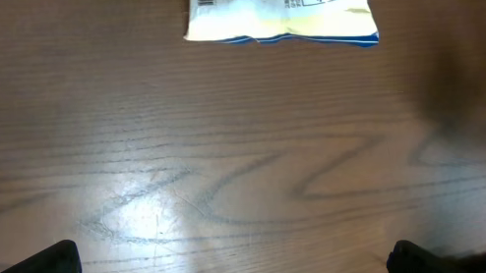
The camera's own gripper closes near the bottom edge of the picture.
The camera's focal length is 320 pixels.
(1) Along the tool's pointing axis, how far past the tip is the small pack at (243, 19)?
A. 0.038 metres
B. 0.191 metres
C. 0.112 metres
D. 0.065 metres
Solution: B. 0.191 metres
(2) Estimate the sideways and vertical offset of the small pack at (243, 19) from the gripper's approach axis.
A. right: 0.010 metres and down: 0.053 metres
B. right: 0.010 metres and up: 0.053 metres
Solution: B. right: 0.010 metres and up: 0.053 metres
